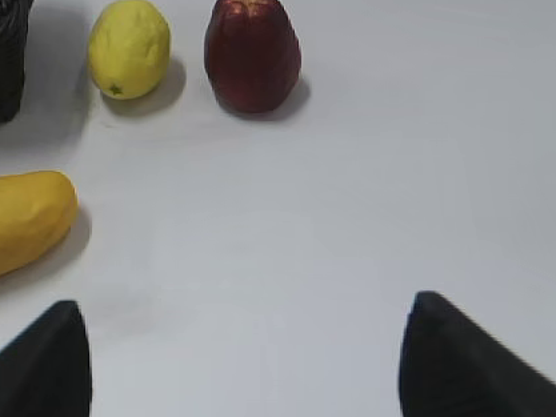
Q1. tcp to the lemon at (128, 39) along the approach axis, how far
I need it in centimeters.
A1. 37.5 centimeters

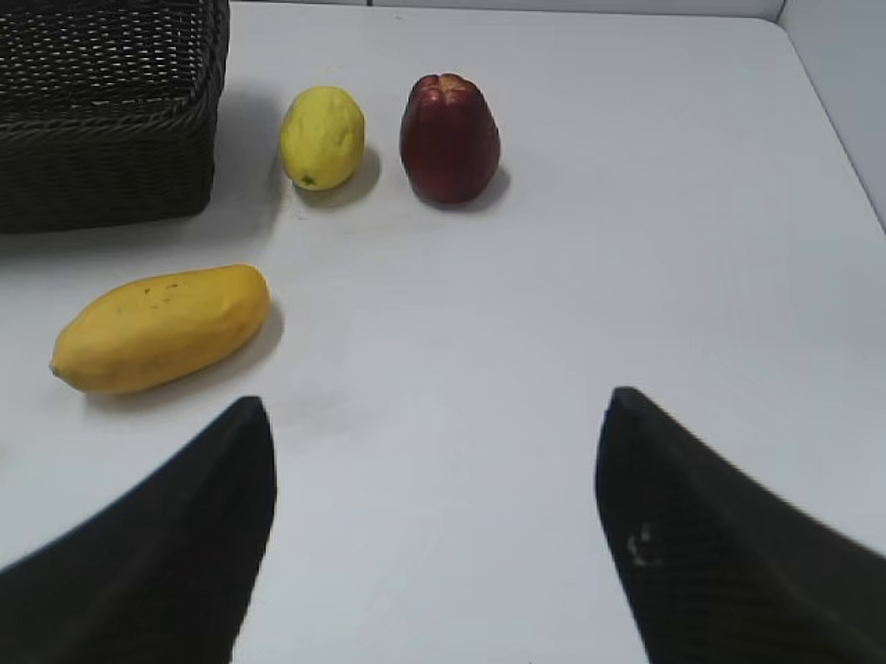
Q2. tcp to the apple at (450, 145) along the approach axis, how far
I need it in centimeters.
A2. 36.0 centimeters

